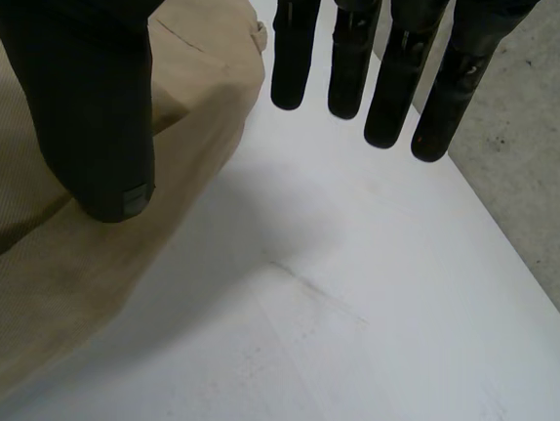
How long would a straight line from the surface at (548, 373) to the surface at (352, 358) be?
=> It comes to 32.5 cm.
Check which of the surface at (352, 358) and the surface at (359, 293) is farther from the camera.
=> The surface at (359, 293) is the farther one.
depth of the surface at (239, 344)
=> 17.8 cm or so.
Is the surface at (497, 176) less than 26 cm from the camera? Answer yes or no.
=> no
depth of the surface at (186, 293)
=> I'd say 17.4 cm.
Which of the surface at (509, 278) and the surface at (548, 373) is at the greater distance from the camera?
=> Farther: the surface at (509, 278)
